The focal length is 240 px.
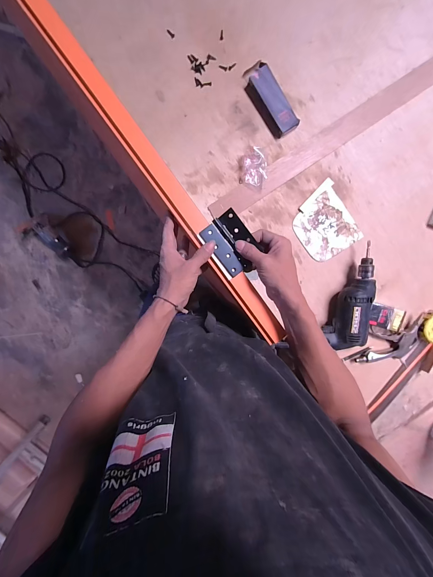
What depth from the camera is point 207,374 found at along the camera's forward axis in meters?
0.36

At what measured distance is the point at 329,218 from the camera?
586 millimetres

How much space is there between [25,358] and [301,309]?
1769mm

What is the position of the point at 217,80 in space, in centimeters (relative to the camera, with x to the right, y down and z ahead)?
(0.2, -45.6, 53.5)

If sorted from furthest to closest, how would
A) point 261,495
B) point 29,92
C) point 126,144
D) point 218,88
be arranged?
point 29,92 > point 218,88 > point 126,144 > point 261,495

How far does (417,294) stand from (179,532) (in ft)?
2.36

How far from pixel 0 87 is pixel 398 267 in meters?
1.92

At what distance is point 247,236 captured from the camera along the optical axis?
0.43 m

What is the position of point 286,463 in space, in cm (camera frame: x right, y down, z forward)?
(6.8, 16.7, 23.4)

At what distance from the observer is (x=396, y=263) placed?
61.1 centimetres

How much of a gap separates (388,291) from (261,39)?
649 millimetres

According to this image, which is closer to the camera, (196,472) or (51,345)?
(196,472)

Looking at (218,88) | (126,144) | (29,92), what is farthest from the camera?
(29,92)

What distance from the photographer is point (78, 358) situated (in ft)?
4.89

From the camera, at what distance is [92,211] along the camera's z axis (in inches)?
53.32

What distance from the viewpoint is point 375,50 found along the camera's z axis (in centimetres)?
54.9

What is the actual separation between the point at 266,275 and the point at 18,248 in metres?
1.56

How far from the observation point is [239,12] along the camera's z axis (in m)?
0.52

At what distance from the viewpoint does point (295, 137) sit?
0.56m

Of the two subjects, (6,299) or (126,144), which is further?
(6,299)

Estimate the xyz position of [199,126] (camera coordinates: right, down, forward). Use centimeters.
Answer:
(-3.9, -36.2, 54.7)

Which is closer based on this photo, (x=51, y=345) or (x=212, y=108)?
(x=212, y=108)

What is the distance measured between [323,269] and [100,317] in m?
1.31
